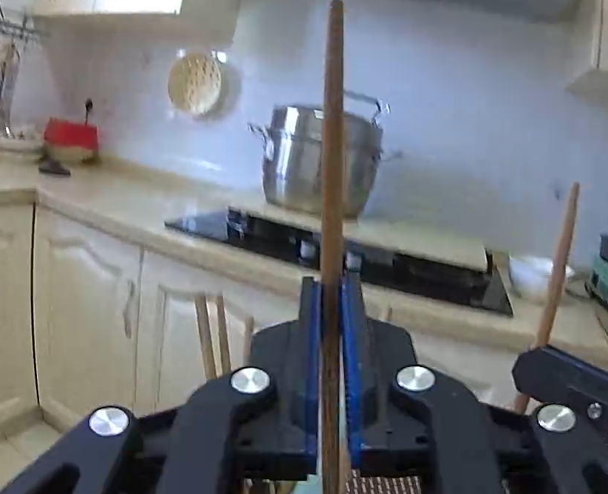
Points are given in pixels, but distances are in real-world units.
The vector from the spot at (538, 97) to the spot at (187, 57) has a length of 1.10 meters.
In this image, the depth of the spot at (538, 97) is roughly 1.06 meters.
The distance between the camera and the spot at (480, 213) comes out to 1.18 meters.
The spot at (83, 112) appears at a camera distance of 1.62 meters.
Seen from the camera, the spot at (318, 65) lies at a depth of 1.26 meters.
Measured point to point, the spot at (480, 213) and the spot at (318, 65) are 0.64 meters apart.
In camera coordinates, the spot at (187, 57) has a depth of 1.38 meters.
